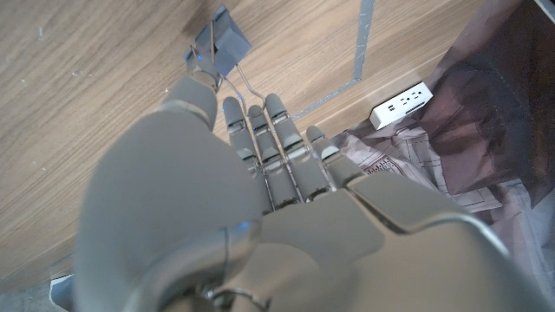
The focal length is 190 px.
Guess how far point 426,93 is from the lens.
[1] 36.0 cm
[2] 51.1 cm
2
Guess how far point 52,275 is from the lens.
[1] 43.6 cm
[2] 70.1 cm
2
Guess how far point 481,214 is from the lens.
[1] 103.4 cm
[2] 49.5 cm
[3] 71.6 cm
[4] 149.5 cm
2
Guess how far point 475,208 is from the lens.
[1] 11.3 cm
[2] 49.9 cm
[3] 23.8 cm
2
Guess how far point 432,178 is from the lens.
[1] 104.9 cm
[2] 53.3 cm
2
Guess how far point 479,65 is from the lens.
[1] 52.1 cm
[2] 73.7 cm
1
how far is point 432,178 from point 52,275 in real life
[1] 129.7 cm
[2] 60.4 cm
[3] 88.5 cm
1
